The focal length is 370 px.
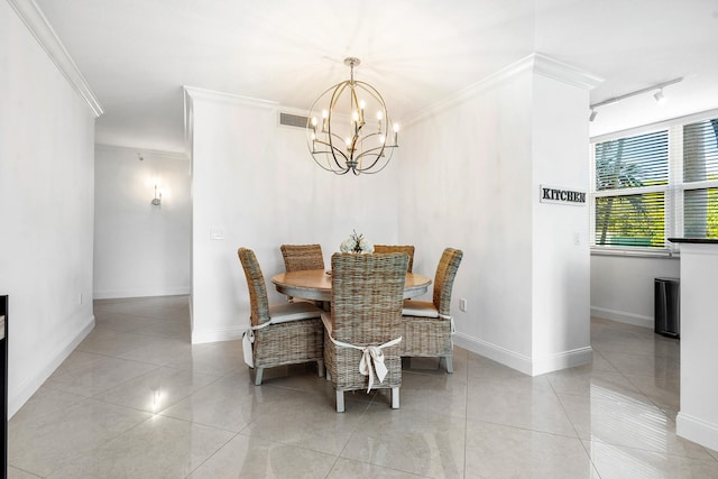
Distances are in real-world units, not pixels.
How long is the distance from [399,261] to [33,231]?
2560 mm

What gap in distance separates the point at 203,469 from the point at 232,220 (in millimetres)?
2583

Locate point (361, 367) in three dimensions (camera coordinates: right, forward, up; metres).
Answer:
(0.02, 2.29, -0.79)

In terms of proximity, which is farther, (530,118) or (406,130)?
(406,130)

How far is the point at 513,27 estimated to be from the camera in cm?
256

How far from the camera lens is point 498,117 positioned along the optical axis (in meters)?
3.32

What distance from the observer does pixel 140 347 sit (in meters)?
3.61

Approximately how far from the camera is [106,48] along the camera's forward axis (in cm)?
290

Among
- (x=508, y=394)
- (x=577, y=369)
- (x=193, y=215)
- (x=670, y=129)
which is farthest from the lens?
(x=670, y=129)

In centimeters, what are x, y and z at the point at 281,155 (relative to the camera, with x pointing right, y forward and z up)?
(-88, 418, 95)

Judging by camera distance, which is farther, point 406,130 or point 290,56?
point 406,130

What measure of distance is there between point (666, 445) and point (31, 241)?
13.4 ft

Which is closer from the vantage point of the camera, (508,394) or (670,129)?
(508,394)

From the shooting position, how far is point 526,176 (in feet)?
10.0

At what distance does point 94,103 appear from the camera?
160 inches

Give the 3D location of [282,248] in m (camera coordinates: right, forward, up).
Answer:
(-0.80, 3.86, -0.09)

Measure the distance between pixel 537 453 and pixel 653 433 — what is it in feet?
2.48

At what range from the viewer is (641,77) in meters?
3.33

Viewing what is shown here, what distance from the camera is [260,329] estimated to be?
8.73ft

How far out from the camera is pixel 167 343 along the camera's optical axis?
3.72m

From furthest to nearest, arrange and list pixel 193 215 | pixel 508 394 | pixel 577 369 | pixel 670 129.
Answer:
pixel 670 129 → pixel 193 215 → pixel 577 369 → pixel 508 394

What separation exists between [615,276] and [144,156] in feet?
24.5

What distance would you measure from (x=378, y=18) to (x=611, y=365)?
333 centimetres
